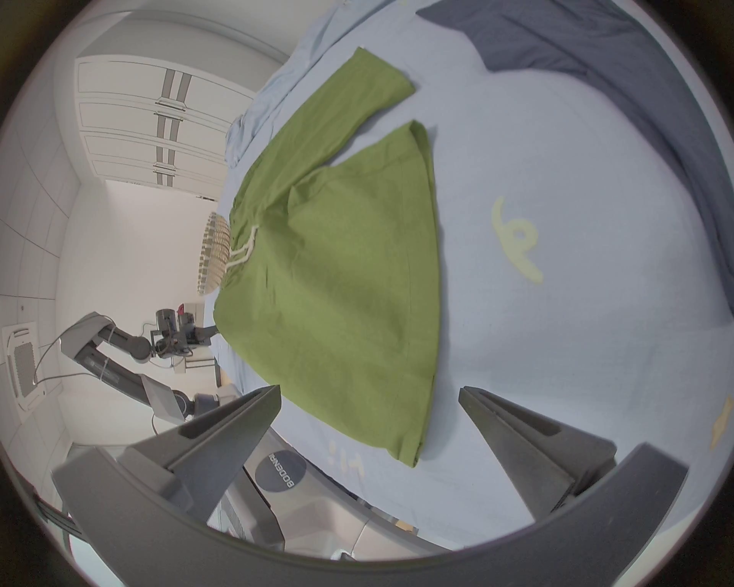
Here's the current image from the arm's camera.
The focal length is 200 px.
<question>If you measured from the camera, how much farther would the surface at x=226, y=393 be than the surface at x=286, y=362? Roughly is fine.</question>
<answer>~21 cm.</answer>
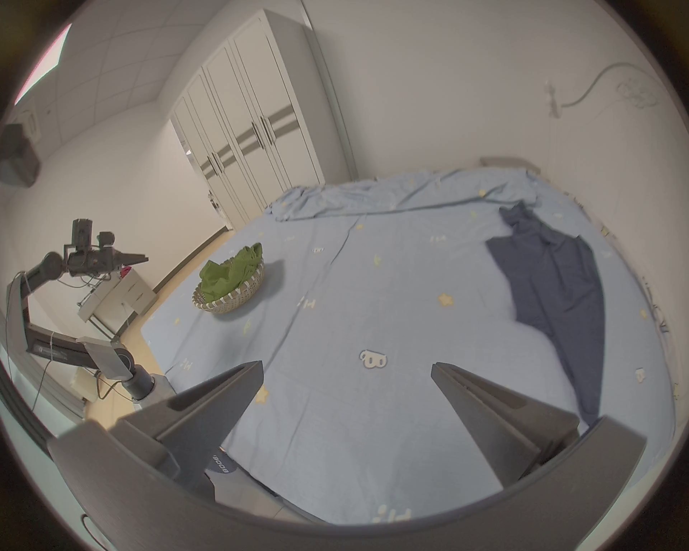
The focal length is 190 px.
<question>If you measured from the camera, how much farther would the surface at x=325, y=144 be than the surface at x=242, y=341? Roughly is fine.</question>
<answer>~89 cm.</answer>
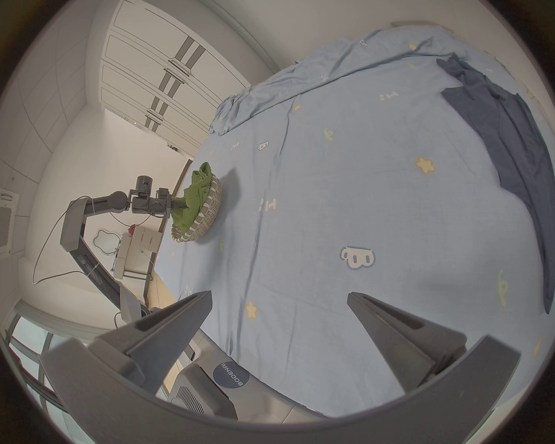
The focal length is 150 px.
<question>If you measured from the camera, how much farther would the surface at x=317, y=88 be than the surface at x=297, y=173? Roughly is fine.</question>
<answer>~10 cm.</answer>
